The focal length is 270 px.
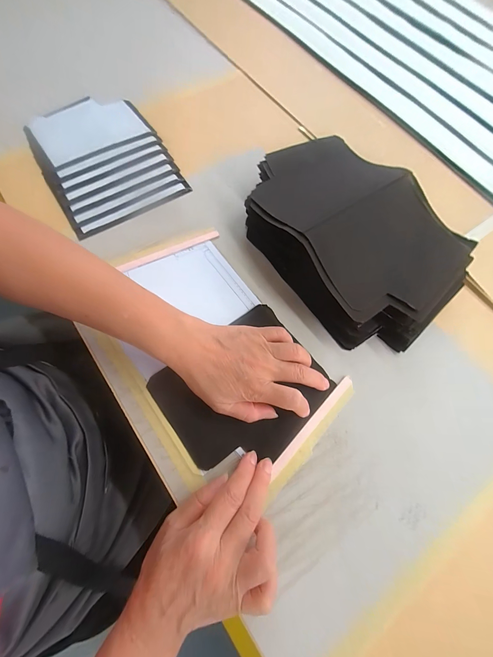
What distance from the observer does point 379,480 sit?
11.12 inches

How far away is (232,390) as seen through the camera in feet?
0.88

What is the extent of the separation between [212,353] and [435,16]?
71.4 centimetres

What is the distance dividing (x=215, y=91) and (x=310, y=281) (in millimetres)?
485

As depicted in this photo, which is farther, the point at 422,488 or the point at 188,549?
the point at 422,488

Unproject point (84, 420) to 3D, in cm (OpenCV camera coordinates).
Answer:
(-19.8, 11.2, 33.1)

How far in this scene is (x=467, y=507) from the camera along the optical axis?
0.28m

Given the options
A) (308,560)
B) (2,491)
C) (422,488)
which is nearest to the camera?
(2,491)

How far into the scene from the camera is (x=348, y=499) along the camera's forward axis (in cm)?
27.5

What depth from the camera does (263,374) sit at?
0.27m

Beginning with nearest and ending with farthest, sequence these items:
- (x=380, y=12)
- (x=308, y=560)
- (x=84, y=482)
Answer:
(x=308, y=560)
(x=84, y=482)
(x=380, y=12)

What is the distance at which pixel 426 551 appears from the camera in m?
0.26

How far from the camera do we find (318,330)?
336 millimetres

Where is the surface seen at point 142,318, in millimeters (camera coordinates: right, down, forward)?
(-96, -9, 250)

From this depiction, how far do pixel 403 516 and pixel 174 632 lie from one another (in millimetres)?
229

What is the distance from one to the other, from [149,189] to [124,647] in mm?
489

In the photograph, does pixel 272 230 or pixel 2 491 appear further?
pixel 272 230

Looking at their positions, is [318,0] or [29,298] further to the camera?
[318,0]

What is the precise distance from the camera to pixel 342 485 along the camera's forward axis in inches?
11.02

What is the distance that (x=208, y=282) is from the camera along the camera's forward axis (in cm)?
35.8

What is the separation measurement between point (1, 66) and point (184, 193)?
30.71 inches

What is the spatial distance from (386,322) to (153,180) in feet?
1.24

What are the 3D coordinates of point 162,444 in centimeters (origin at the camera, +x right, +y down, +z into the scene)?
(-8.7, 12.2, 28.3)
